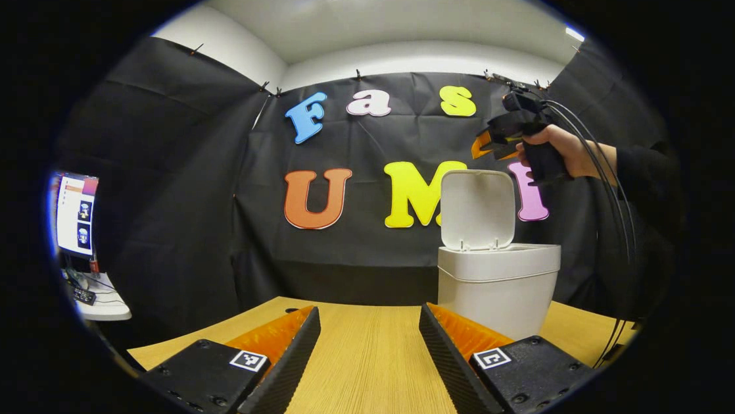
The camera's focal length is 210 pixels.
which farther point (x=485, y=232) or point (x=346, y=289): point (x=346, y=289)
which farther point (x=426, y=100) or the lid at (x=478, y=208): point (x=426, y=100)
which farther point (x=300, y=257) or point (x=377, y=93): point (x=377, y=93)
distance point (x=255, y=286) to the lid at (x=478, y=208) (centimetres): 88.8
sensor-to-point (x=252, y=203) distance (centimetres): 79.3
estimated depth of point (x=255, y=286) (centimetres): 75.3
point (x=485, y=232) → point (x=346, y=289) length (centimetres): 53.7
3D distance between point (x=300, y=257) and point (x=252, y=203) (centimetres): 33.1
